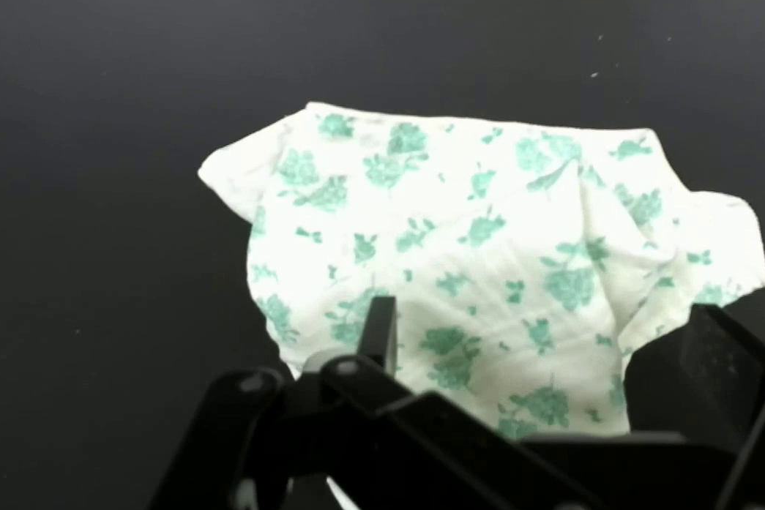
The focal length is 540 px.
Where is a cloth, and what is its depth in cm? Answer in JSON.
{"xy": [469, 241], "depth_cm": 16.3}
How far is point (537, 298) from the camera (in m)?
0.162
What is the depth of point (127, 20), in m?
0.210
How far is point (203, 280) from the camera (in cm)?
23.0
